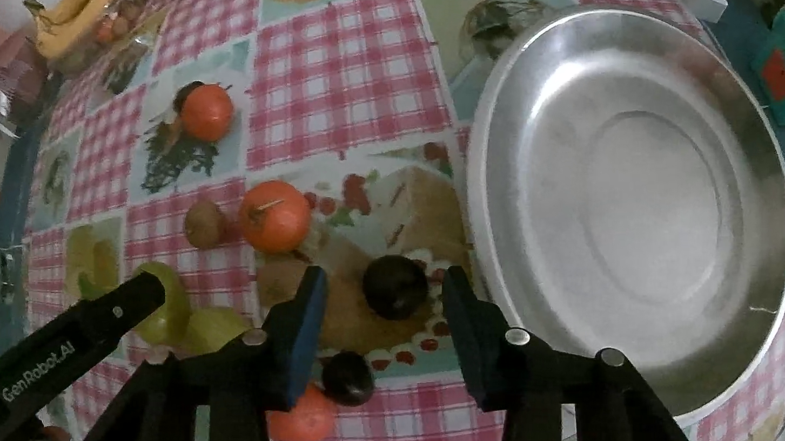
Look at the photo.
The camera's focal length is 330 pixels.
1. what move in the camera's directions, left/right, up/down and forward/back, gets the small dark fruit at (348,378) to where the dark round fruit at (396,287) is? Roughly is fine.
Right by 0.02 m, up by 0.04 m, forward by 0.01 m
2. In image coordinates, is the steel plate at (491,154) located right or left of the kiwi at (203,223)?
Right
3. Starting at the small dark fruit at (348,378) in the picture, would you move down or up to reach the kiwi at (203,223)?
Up
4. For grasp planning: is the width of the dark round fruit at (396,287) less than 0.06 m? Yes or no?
Yes
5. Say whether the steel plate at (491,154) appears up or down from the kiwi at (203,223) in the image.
Up
